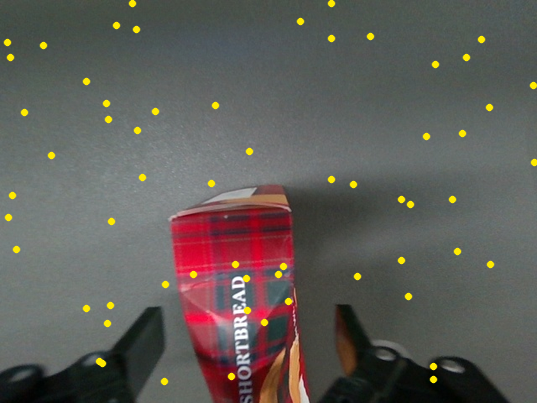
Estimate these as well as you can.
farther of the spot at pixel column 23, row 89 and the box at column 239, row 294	spot at pixel column 23, row 89
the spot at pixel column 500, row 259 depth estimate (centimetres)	22.4
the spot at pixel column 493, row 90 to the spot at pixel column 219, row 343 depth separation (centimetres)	10.2
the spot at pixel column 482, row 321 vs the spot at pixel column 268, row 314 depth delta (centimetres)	11.3
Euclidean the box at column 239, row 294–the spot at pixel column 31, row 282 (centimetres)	17.9
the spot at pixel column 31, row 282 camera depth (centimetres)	21.3
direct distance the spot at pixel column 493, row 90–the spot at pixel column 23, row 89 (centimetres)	30.3
